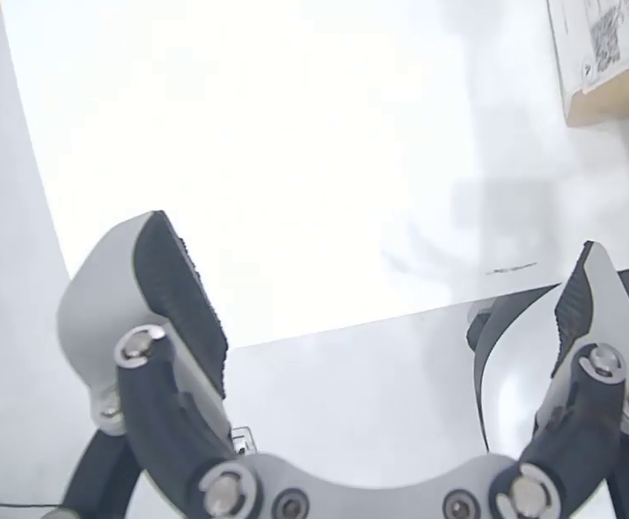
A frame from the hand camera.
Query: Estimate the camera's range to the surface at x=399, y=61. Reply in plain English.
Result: The surface at x=399, y=61 sits 27 centimeters from the camera.
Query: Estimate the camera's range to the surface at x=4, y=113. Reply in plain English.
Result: The surface at x=4, y=113 sits 111 centimeters from the camera.
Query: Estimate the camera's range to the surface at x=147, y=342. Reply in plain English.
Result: The surface at x=147, y=342 sits 9 centimeters from the camera.
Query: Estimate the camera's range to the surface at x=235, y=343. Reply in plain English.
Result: The surface at x=235, y=343 sits 35 centimeters from the camera.
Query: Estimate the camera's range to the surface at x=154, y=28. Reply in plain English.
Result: The surface at x=154, y=28 sits 32 centimeters from the camera.
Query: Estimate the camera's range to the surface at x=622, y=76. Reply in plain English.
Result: The surface at x=622, y=76 sits 16 centimeters from the camera.
